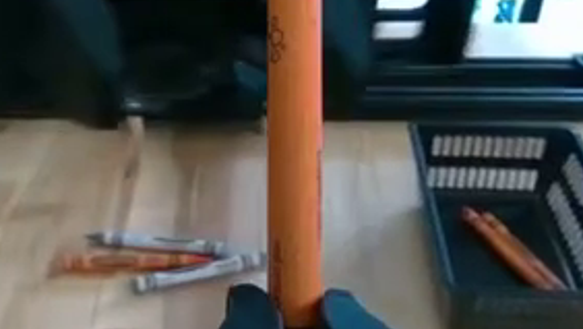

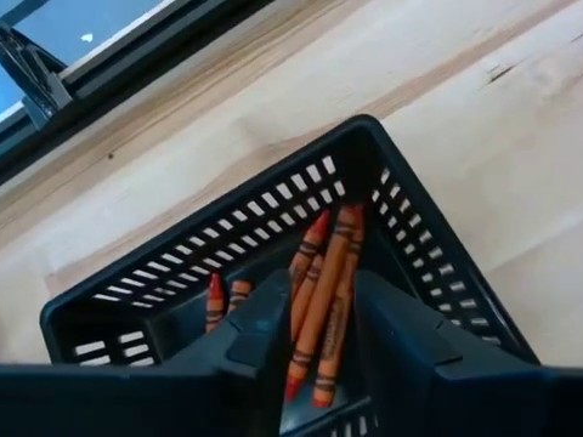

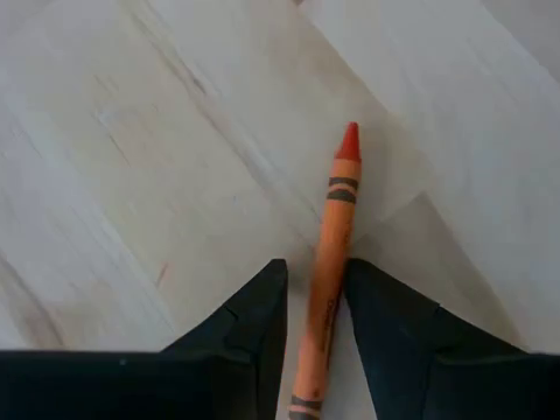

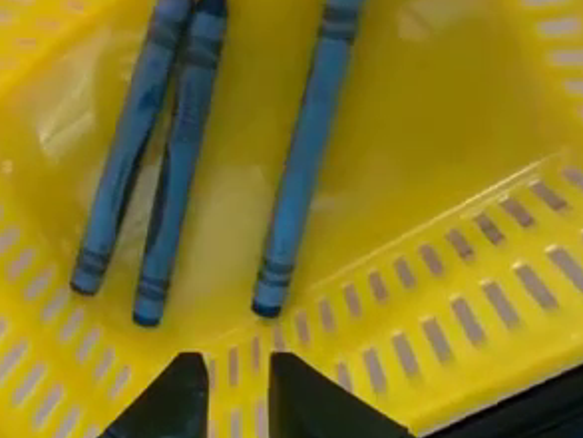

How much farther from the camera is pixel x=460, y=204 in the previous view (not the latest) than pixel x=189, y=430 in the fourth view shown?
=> 0.029 m
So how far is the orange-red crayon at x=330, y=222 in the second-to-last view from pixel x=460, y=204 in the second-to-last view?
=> 0.036 m
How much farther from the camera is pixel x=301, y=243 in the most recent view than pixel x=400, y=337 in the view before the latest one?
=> 0.096 m
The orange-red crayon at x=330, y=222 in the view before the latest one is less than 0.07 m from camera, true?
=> no
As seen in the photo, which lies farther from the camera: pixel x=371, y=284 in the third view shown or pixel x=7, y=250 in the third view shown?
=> pixel x=7, y=250 in the third view shown
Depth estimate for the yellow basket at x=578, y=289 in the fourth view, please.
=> 0.129 m
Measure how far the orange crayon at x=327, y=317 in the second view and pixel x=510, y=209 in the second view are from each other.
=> 0.097 m
